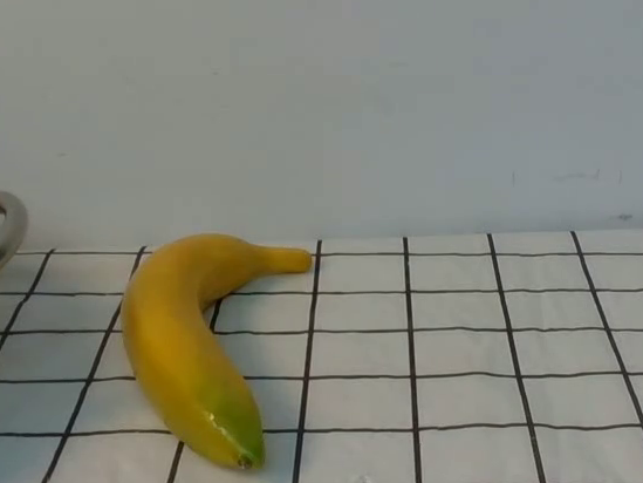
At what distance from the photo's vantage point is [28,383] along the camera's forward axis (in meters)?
0.478

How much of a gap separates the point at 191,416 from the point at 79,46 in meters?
0.233

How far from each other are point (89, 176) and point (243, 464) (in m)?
0.244

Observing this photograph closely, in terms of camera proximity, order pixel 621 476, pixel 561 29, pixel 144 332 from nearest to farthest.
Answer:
pixel 621 476, pixel 144 332, pixel 561 29

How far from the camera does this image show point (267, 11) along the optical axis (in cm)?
55.0

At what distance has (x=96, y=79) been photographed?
56.7cm

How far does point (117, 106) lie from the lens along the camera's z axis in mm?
573

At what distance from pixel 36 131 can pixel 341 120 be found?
0.160 meters

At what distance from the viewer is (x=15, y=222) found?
1.449ft

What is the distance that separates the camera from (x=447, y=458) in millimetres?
415

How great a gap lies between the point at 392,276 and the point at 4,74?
22.4 centimetres

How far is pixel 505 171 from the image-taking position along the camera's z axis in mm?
587

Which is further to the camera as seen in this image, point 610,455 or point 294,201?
point 294,201

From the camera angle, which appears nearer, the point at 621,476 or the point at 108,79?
the point at 621,476

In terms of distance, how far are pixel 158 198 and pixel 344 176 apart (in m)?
0.103

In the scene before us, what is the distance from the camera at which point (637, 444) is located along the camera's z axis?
0.417 m

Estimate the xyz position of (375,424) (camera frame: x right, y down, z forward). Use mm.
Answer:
(22, 76, 438)

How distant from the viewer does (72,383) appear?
0.475 meters

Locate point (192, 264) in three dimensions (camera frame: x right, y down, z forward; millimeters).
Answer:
(-61, 11, 513)

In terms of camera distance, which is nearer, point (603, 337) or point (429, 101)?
point (603, 337)

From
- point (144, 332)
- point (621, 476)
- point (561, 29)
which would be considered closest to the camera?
point (621, 476)

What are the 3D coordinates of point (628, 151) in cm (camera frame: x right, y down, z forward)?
(16.9, -5.0, 58.1)

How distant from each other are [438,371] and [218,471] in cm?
11.5
